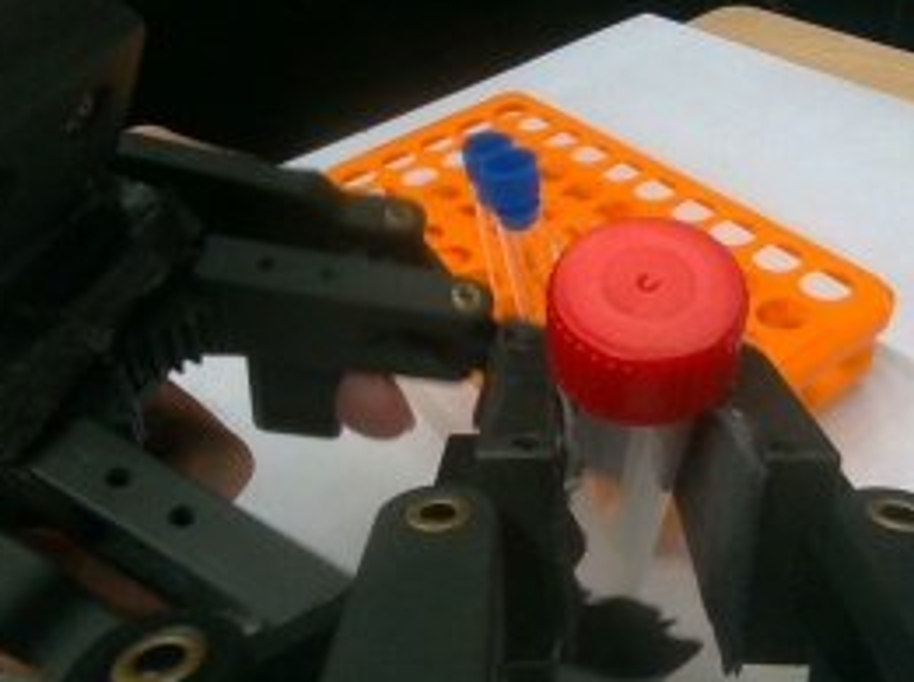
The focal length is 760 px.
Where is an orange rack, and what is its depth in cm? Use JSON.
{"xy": [821, 302], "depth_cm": 25.8}
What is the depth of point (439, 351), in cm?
14.3
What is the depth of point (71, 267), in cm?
11.8
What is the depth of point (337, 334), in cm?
13.2
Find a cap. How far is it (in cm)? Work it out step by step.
Location: (646, 313)
Edge pixels: (548, 321), (744, 321)
Size in pixels = 744 - 548 = 196 px
Actual size ≈ 1.7 cm
Distance from the camera = focal length × actual size / size in pixels = 760 × 1.7 / 196 = 6.6 cm
